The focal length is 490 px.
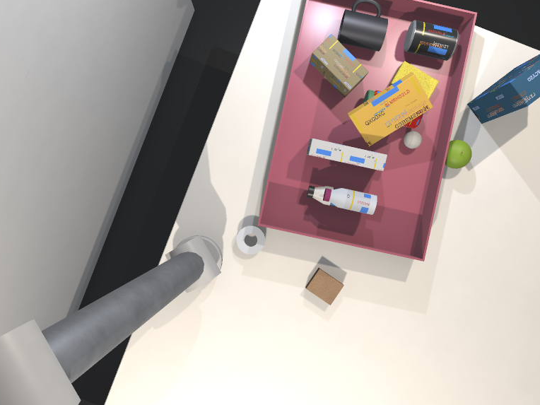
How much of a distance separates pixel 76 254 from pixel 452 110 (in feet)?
4.127

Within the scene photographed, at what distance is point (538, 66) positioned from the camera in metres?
1.017

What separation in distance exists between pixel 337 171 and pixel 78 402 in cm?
85.2

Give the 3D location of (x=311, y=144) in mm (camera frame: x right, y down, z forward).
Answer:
(95, -134, 1134)

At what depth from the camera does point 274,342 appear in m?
1.219

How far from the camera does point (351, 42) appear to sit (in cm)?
117.7

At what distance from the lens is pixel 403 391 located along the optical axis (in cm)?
122.2

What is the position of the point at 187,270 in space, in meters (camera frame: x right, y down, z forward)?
(-0.164, 0.136, 0.983)

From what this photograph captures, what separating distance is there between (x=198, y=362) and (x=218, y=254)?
0.910ft

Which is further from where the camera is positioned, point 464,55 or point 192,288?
point 464,55

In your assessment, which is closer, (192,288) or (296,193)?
(192,288)

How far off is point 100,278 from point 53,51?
110.0cm

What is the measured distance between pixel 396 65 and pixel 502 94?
272mm

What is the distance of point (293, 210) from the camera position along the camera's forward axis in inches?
48.04

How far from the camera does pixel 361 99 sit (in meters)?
1.226

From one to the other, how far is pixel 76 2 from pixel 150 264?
3.616 feet

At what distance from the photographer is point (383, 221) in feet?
4.012

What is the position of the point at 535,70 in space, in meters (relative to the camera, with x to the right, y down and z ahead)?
(0.550, -0.274, 1.017)

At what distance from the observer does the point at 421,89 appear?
1.109 metres

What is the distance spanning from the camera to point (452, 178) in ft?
4.034
